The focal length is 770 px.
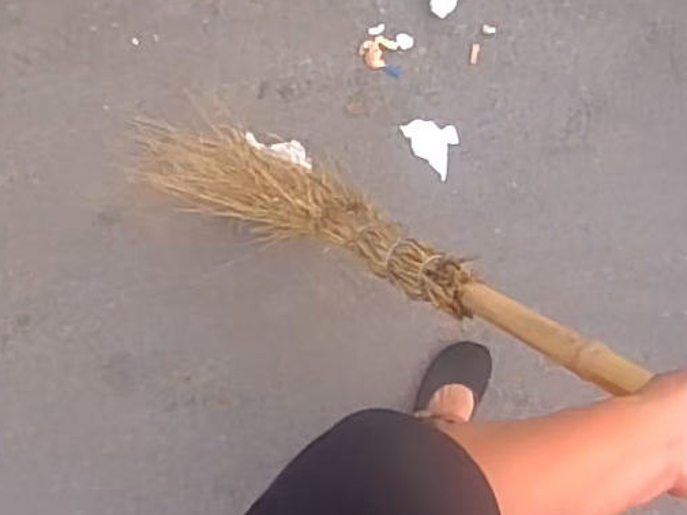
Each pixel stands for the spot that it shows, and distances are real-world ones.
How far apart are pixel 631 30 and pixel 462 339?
0.60 m

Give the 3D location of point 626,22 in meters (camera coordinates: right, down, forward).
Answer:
(0.487, -0.404, 1.267)

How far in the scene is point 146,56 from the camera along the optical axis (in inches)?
49.32

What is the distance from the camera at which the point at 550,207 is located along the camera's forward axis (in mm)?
1261

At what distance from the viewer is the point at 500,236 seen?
125.0 centimetres

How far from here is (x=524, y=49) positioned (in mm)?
1259

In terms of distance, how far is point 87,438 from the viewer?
1.24m

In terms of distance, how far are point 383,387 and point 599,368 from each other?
644mm

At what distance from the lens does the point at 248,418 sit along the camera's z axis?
124.0cm

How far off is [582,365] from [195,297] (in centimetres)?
75.4

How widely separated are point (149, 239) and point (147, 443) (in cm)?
32.0

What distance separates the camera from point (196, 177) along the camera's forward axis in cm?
112.8

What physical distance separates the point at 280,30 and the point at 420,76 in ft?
0.81

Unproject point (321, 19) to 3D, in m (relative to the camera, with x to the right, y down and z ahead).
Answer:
(-0.035, -0.400, 1.264)

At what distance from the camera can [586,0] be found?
1.26 m

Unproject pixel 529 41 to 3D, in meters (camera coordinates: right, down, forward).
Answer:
(0.317, -0.367, 1.260)

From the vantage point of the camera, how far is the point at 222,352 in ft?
4.08

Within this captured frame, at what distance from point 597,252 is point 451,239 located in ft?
0.82
